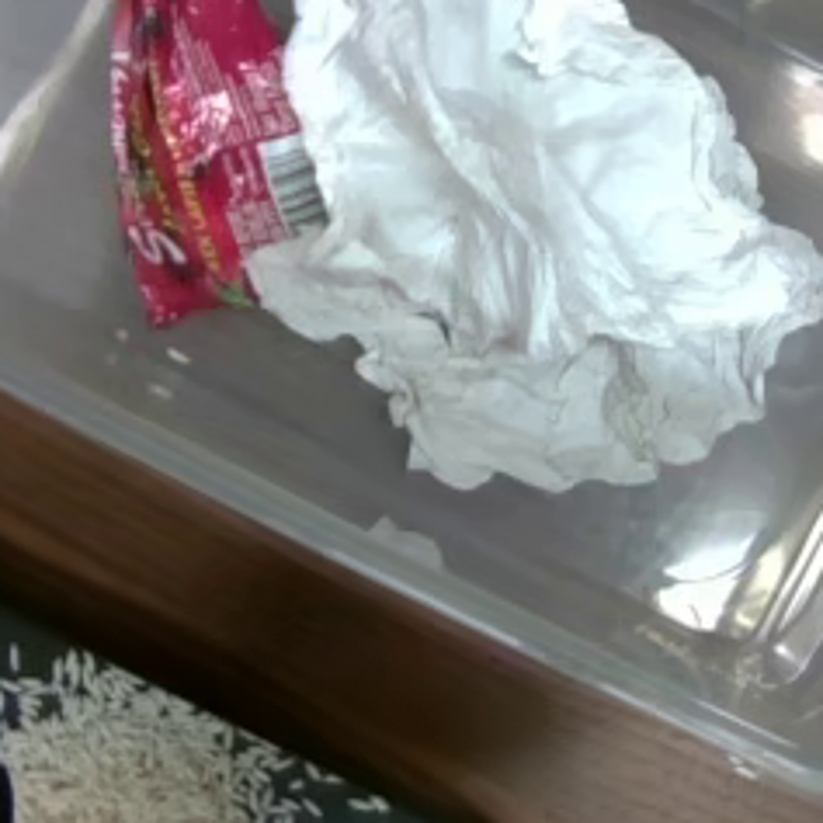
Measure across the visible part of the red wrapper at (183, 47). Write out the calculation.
Physical size ≈ 4.2 cm
Endpoints: (117, 64), (272, 26)
Size in pixels = sqrt((272 - 117)^2 + (64 - 26)^2) = 160 px
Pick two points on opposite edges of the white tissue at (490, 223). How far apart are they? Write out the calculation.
Physical size ≈ 11.5 cm
Endpoints: (361, 342), (676, 54)
Size in pixels = sqrt((676 - 361)^2 + (342 - 54)^2) = 427 px
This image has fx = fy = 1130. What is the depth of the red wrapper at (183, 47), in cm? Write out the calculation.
Depth = focal length * physical size / size in pixels = 1130 * 4.2 / 160 = 29.7 cm
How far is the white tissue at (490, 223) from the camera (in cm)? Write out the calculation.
Depth = focal length * physical size / size in pixels = 1130 * 11.5 / 427 = 30.4 cm
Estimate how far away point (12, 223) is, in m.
0.32
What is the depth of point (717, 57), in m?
0.33
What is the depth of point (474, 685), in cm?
31.3
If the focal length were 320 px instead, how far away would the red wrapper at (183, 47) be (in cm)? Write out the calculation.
Depth = focal length * physical size / size in pixels = 320 * 4.2 / 160 = 8.4 cm
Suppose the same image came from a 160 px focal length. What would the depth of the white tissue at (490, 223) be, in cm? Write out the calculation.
Depth = focal length * physical size / size in pixels = 160 * 11.5 / 427 = 4.3 cm
